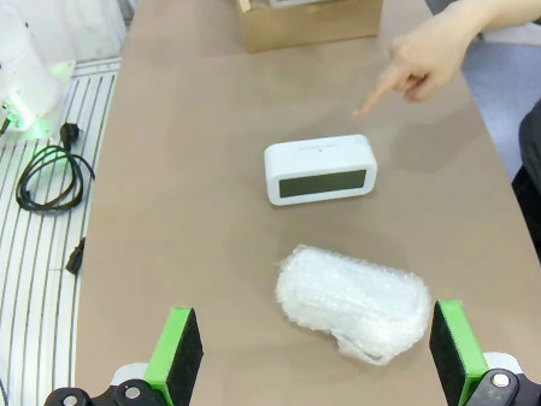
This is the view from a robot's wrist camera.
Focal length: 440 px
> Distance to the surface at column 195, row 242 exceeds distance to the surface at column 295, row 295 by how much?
4.7 inches
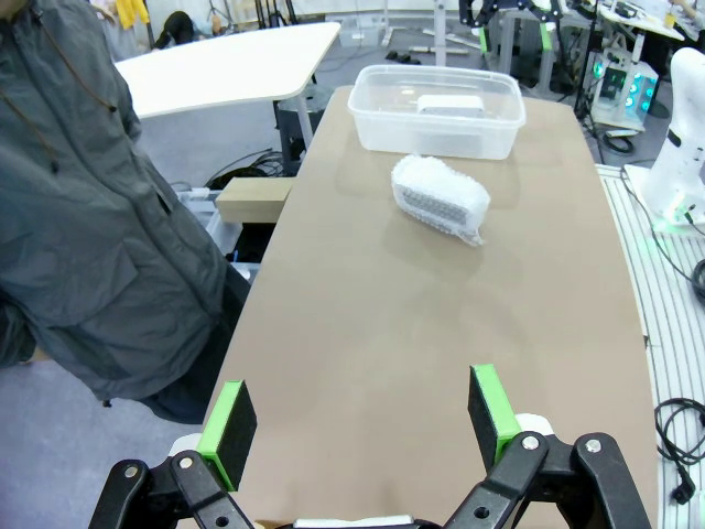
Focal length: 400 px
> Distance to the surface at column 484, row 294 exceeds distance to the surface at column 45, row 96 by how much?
8.4 inches
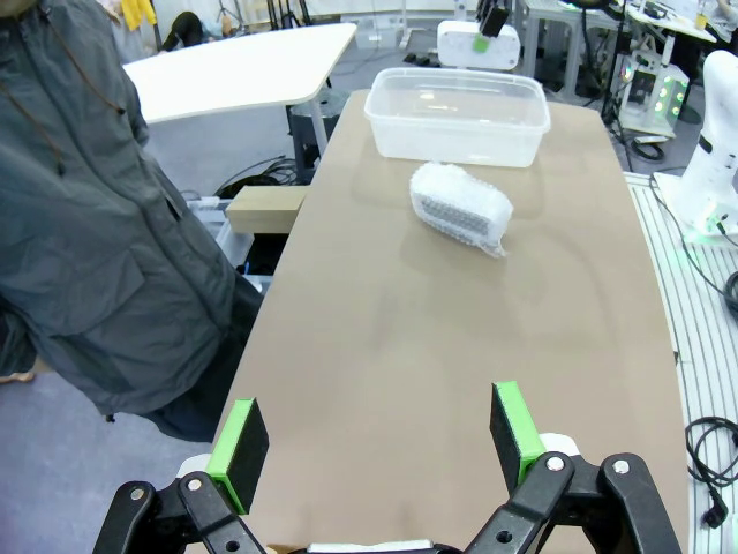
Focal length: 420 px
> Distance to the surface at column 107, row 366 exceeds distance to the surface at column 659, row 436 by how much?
4.0 inches
